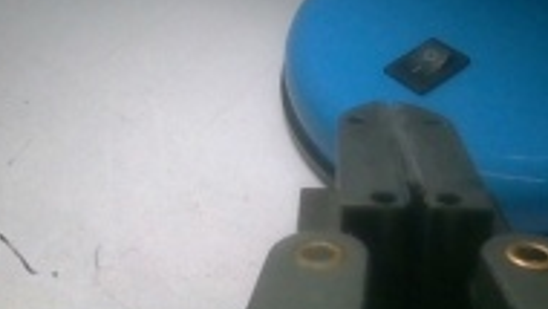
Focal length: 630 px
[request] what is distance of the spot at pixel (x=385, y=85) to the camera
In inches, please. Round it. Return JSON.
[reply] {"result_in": 7}
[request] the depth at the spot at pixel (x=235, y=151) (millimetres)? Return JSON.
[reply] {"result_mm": 201}
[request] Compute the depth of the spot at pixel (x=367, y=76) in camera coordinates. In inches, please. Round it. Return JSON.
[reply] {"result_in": 7}
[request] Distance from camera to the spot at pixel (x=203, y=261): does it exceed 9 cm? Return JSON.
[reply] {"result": true}
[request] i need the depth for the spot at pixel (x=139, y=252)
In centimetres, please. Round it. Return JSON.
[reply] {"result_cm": 18}
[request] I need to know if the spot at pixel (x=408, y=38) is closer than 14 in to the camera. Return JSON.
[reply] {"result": true}
